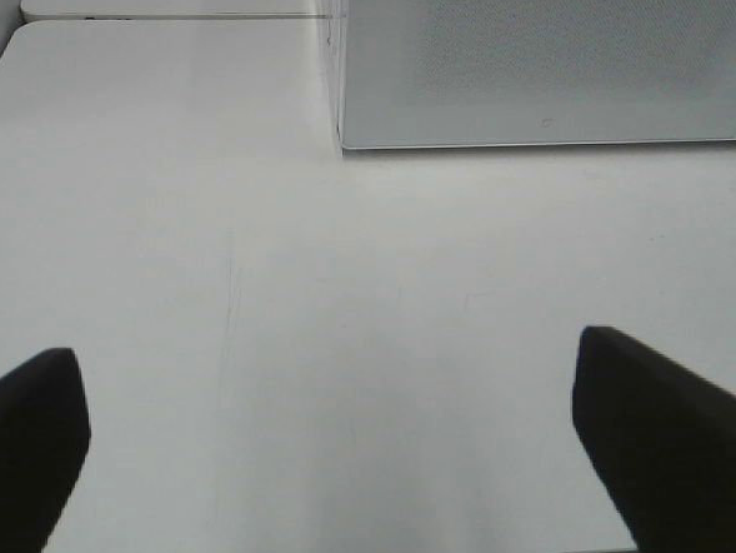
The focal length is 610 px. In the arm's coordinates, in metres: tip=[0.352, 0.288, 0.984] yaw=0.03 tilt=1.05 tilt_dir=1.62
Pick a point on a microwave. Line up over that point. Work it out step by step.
Microwave: pixel (456, 51)
Spot straight below the gripper: below the image
Offset right in the image ≈ 0.095 m
Offset up in the image ≈ 0.355 m
Image right, in the arm's axes = (cos(yaw), sin(yaw)) = (cos(0.03), sin(0.03)) = (1.000, 0.030)
Image up, in the arm's axes = (-sin(yaw), cos(yaw)) = (-0.030, 1.000)
Move = offset right × image right + offset up × image up = 0.095 × (1.000, 0.030) + 0.355 × (-0.030, 1.000) = (0.084, 0.358) m
Target = tip + move = (0.352, 0.288) + (0.084, 0.358) = (0.436, 0.646) m
Distance to move = √(0.084² + 0.358²) = 0.368 m
Lined up before moving (within 0.02 m)? 0.368 ≥ 0.02, so no
